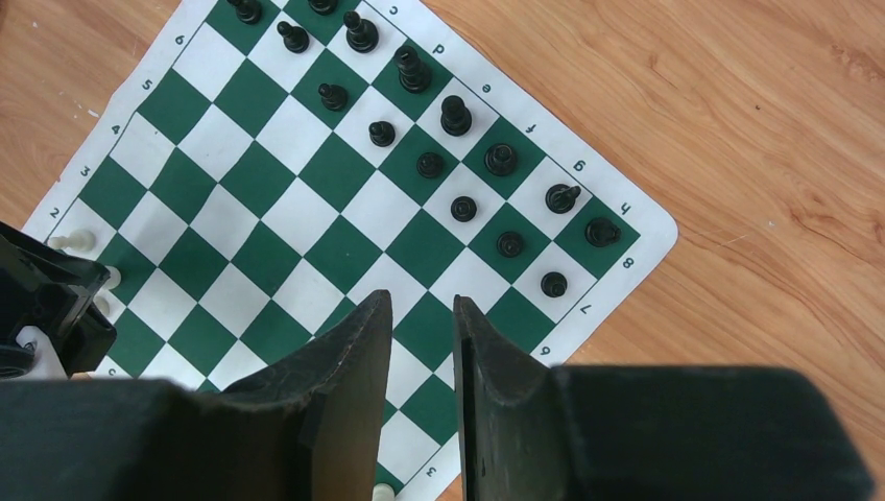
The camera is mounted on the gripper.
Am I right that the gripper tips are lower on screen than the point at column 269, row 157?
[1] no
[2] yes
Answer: 2
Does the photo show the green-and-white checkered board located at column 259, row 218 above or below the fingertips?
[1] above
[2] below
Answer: 1
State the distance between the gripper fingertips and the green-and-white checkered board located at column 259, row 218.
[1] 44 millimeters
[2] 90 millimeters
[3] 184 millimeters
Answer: 3
